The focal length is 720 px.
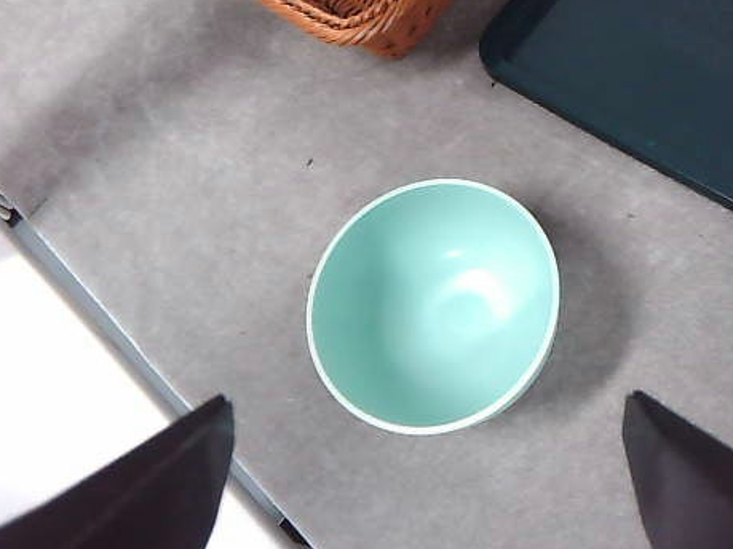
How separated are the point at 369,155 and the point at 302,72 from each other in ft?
0.291

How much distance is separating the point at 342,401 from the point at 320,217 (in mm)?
133

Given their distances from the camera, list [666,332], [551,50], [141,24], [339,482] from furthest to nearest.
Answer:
1. [141,24]
2. [551,50]
3. [339,482]
4. [666,332]

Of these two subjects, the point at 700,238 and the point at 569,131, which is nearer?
the point at 700,238

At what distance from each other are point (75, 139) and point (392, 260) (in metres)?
0.286

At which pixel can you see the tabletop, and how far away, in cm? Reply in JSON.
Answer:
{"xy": [190, 134], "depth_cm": 49.7}

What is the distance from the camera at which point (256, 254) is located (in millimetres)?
439

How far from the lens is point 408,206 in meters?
0.368

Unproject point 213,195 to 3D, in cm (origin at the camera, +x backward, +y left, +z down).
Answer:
(-46.9, 9.8, -5.1)

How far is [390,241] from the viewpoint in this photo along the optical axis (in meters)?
0.379

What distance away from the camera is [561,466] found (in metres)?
0.327

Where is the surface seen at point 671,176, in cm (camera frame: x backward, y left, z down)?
(-35.1, -15.4, -5.0)

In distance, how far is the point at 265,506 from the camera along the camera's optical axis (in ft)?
1.266

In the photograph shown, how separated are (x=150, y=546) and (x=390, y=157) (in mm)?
348

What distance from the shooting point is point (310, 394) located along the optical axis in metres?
0.392

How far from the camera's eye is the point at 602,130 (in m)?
0.371

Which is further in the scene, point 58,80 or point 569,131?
point 58,80

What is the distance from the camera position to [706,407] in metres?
0.310
